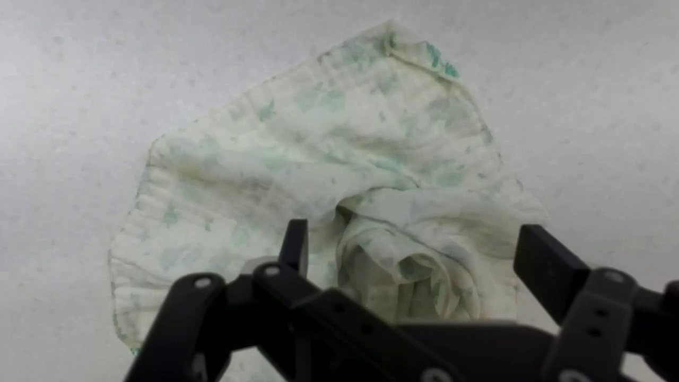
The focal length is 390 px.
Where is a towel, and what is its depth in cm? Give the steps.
Pixel: (296, 138)
Edges: (135, 197), (504, 166)
Size in the image = sqrt((504 - 135)^2 + (197 - 166)^2) = 370 px
Actual size ≈ 20.2 cm
Distance = focal length * actual size / size in the image = 390 * 20.2 / 370 = 21.3 cm
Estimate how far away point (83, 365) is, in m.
0.261
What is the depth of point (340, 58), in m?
0.193
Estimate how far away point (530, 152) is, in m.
0.207
